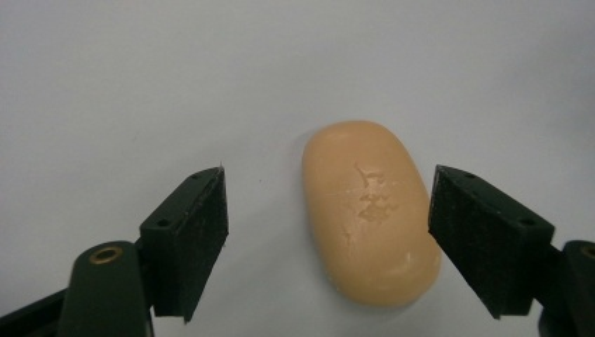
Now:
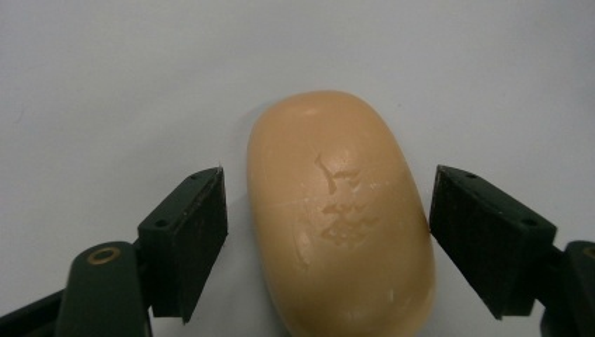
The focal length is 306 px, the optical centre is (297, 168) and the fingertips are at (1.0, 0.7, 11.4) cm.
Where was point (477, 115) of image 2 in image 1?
[472, 140]
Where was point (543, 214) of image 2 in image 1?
[540, 214]
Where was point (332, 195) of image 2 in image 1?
[366, 189]
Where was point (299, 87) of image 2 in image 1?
[336, 119]
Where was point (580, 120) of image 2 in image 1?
[554, 144]
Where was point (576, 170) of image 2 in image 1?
[553, 182]
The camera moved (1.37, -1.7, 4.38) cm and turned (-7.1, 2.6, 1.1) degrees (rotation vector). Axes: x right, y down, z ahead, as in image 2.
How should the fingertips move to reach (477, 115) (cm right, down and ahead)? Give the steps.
Same point in image 1: (472, 140)
Lens distortion: small
With the camera's turn undone = (472, 140) rotated by (7.1, -2.6, -1.1) degrees = (456, 99)
Parallax in x = 456 - 477 = -21 px
Pixels from centre = 456 - 297 = 159 px
Depth = (focal length * move right - pixels from centre * move ahead) / parallax = (306 * 1.37 - 159 * 4.38) / (-21) = (419.22 - 696.42) / (-21) = -277.2 / (-21) = 13.2 cm
Right of the camera = (x - centre x) * depth / focal length = (477 - 297) * 13.2 / 306 = 7.8 cm
Down from the camera = (y - centre y) * depth / focal length = (115 - 168) * 13.2 / 306 = -2.3 cm
Offset = (right, down, depth) - fingertips = (7.8, -2.3, 13.2) - (1.0, 0.7, 11.4) = (6.8, -3.0, 1.8) cm
Between the fingers? no
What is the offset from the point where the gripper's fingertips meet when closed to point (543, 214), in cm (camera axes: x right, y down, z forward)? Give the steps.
Same point in image 1: (540, 214)
Lens distortion: small
With the camera's turn undone = (540, 214) rotated by (7.1, -2.6, -1.1) degrees = (516, 171)
Parallax in y = 171 - 214 = -43 px
Pixels from centre = 171 - 168 = 3 px
Depth = (focal length * move down - pixels from centre * move ahead) / parallax = (306 * (-1.7) - 3 * 4.38) / (-43) = (-520.2 - 13.14) / (-43) = -533.34 / (-43) = 12.4 cm
Right of the camera = (x - centre x) * depth / focal length = (543 - 297) * 12.4 / 306 = 10.0 cm
Down from the camera = (y - centre y) * depth / focal length = (214 - 168) * 12.4 / 306 = 1.9 cm
Offset = (right, down, depth) - fingertips = (10.0, 1.9, 12.4) - (1.0, 0.7, 11.4) = (9.0, 1.2, 1.0) cm
Between the fingers? no
